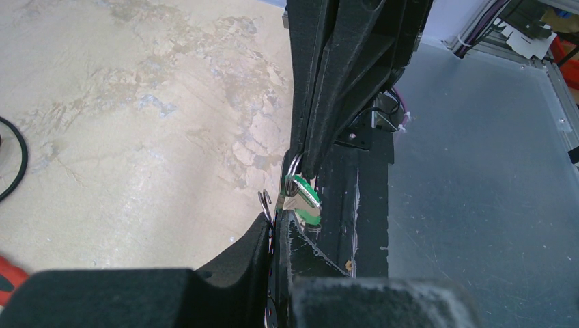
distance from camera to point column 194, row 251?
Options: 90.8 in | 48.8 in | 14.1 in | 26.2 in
14.1 in

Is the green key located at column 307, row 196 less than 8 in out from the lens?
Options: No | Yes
Yes

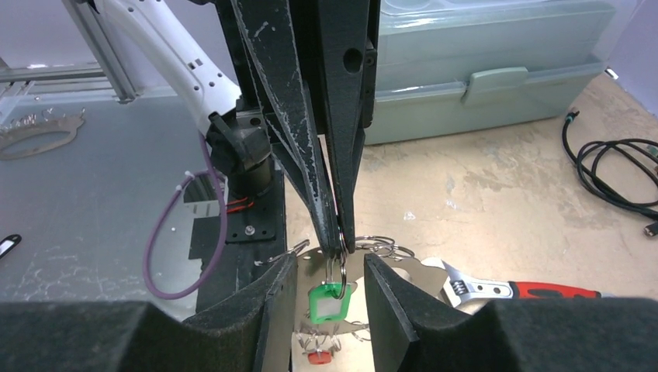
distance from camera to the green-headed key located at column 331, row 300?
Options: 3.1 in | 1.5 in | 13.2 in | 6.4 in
6.4 in

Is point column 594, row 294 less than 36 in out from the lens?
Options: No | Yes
Yes

